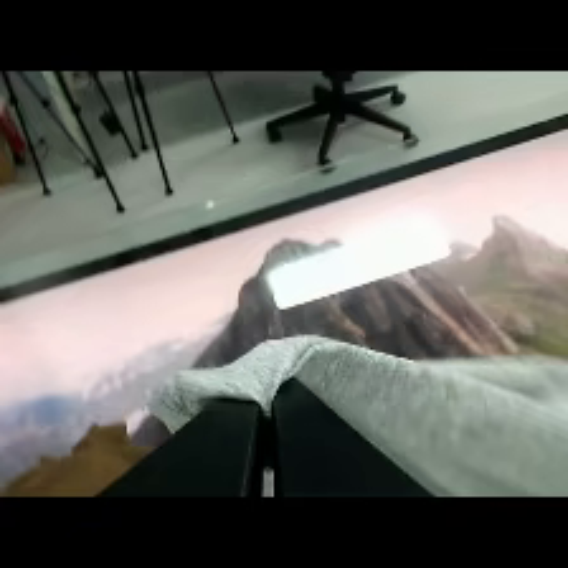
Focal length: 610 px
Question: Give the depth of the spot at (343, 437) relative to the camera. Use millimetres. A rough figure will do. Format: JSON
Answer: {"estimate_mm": 130}

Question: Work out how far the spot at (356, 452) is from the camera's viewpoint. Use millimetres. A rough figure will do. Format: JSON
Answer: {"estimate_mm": 124}

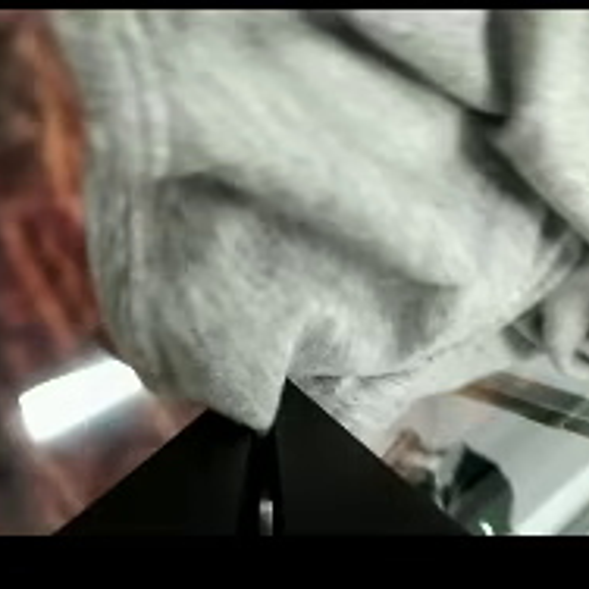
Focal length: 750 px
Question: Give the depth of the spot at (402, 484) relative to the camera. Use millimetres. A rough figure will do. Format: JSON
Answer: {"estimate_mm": 126}

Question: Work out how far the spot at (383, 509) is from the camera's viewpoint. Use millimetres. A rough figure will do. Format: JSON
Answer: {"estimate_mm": 118}

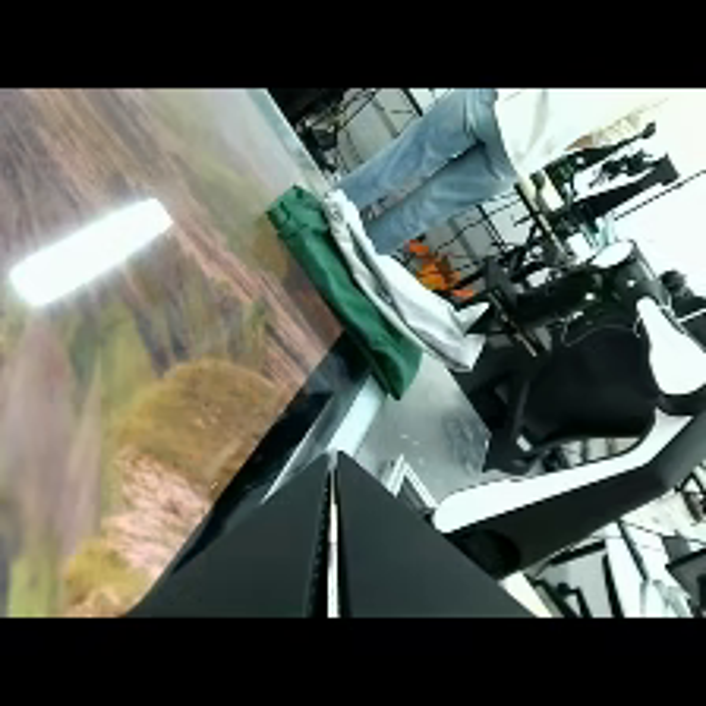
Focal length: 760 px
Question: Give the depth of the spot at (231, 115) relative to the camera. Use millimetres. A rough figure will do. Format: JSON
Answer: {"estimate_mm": 1074}

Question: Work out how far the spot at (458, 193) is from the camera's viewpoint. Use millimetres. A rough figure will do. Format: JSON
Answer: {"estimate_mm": 2295}

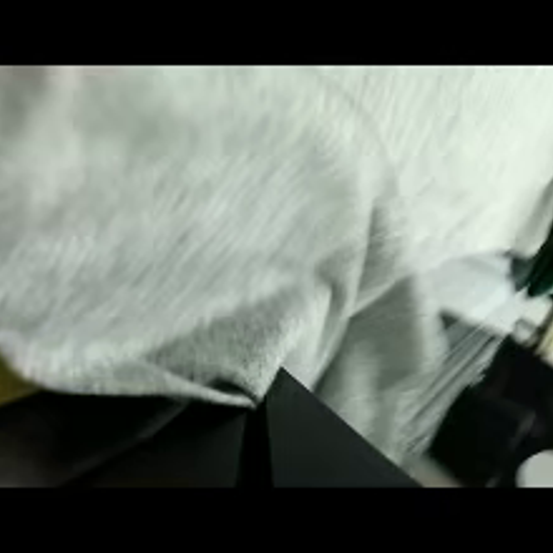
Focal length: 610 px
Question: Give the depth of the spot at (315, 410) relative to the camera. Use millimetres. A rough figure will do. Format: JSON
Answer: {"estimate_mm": 137}

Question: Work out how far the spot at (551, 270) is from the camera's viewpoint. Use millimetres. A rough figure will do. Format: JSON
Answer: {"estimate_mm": 838}

